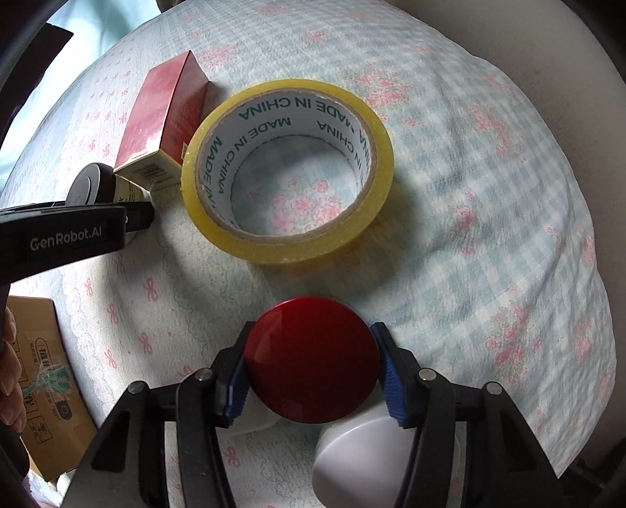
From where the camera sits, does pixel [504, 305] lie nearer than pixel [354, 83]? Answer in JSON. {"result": true}
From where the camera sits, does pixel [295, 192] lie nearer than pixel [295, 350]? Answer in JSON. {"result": false}
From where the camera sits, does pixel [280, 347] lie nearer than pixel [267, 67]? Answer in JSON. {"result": true}
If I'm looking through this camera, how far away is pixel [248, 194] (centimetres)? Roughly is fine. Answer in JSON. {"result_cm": 13}
